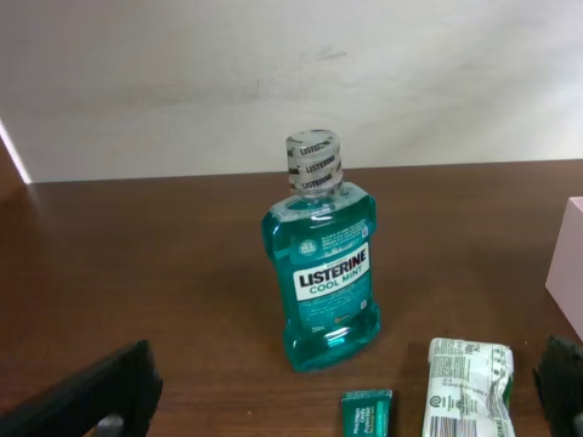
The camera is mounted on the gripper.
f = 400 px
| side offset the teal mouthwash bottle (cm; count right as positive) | -1.9 |
